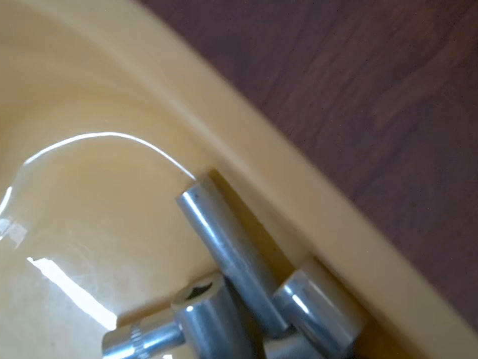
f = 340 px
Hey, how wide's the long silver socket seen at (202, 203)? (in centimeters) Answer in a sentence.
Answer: A gripper closing on the long silver socket seen at (202, 203) needs an opening of about 1.1 cm.
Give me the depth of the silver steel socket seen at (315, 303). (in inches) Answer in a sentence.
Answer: The silver steel socket seen at (315, 303) sits 3.6 in from the camera.
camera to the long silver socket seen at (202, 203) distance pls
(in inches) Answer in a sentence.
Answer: The long silver socket seen at (202, 203) is at a depth of 3.6 in.
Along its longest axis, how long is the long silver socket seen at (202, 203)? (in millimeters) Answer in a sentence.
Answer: The longest visible dimension of the long silver socket seen at (202, 203) is 46 mm.
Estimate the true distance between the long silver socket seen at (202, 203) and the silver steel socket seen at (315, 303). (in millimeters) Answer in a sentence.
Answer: Measured in 3D, the distance from the long silver socket seen at (202, 203) to the silver steel socket seen at (315, 303) is 40 mm.
